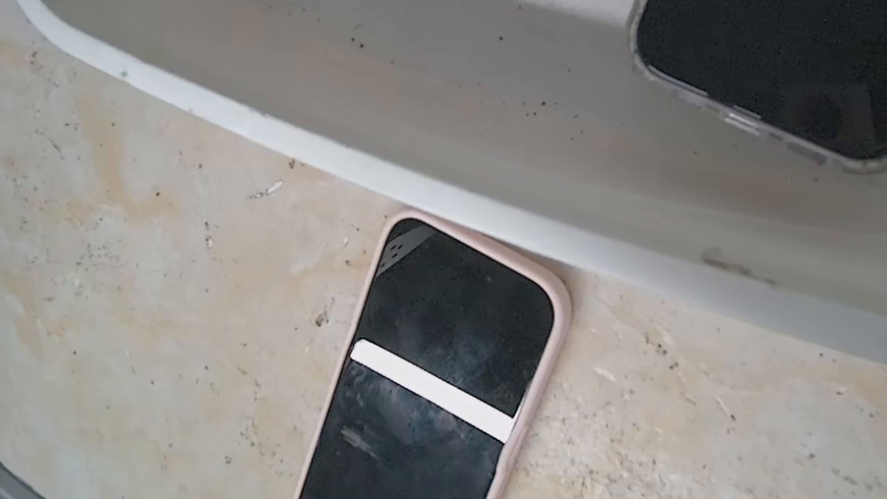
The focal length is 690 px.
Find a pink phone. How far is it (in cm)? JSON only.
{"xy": [461, 319], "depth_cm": 24.4}
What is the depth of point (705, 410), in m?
0.218
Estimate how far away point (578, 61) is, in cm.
22.6
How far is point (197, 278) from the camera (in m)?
0.305
